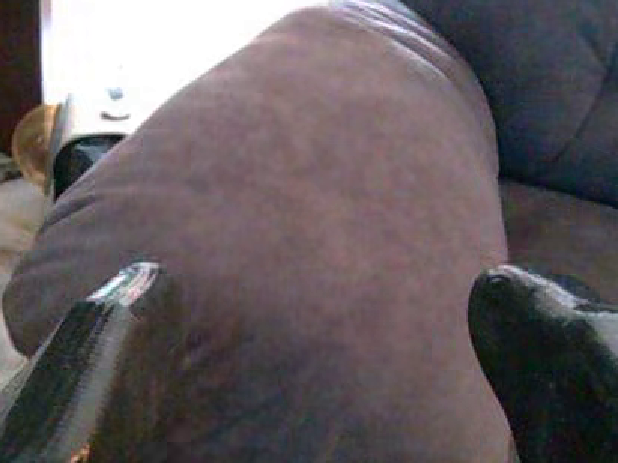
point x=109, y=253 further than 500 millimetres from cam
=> No
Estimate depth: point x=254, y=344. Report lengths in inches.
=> 9.2
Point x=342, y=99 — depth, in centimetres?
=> 37.5
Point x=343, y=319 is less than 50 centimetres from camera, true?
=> Yes
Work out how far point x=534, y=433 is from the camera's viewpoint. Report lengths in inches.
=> 3.4
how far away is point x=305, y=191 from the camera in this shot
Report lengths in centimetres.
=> 28.8
